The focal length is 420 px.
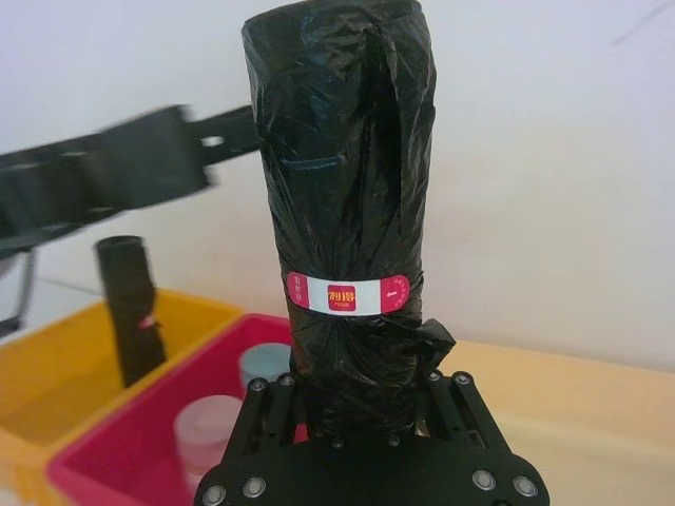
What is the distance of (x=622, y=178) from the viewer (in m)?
0.356

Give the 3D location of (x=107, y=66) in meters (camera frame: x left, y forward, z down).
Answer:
(0.288, 0.515, -0.232)

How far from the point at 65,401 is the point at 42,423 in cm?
3.2

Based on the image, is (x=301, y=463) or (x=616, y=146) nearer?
(x=301, y=463)

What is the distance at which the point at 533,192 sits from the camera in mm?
384

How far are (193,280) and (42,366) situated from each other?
7.55 inches

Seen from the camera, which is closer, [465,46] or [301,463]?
[301,463]

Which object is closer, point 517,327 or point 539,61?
point 539,61

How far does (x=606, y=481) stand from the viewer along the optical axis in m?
0.345

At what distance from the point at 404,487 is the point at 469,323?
368 mm

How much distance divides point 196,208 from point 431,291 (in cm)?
30.4

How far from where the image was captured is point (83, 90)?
1.765ft

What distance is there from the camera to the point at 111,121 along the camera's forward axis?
0.535 meters

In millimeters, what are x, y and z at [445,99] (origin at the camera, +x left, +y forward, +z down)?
(-100, 385, -142)

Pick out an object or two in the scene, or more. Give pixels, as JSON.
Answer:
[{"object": "red-and-white label", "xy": [348, 294]}]

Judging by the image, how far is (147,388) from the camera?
34.6cm

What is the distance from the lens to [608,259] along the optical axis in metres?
0.380

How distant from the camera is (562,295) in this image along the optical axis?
40.3 centimetres
